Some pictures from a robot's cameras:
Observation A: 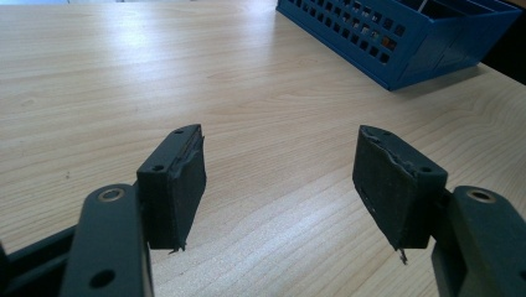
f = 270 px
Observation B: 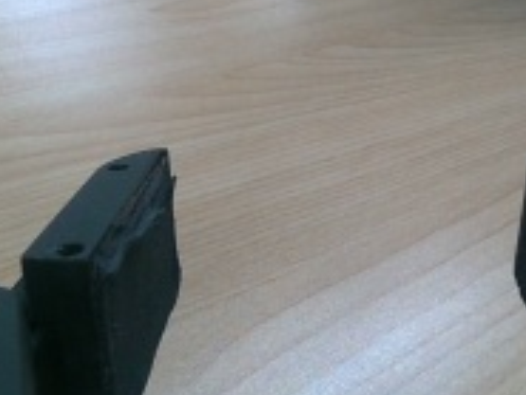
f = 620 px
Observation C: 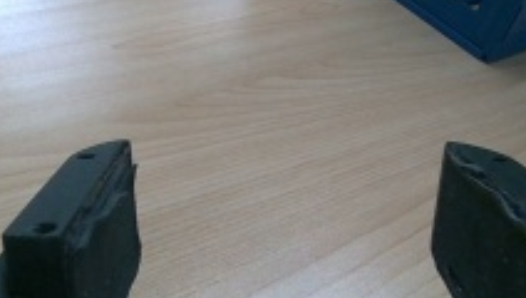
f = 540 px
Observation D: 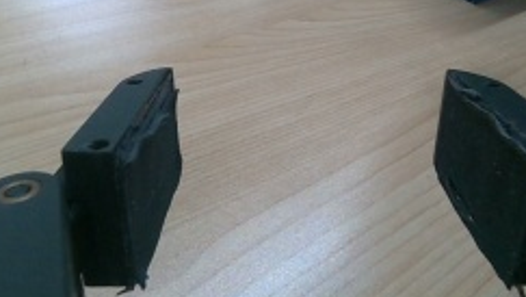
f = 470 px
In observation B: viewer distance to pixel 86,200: 8.8 centimetres
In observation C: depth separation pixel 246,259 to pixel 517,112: 10.6 centimetres
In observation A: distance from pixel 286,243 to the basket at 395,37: 27.1 centimetres
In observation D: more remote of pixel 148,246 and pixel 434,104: Pixel 434,104
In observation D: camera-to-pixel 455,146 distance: 9.7 centimetres
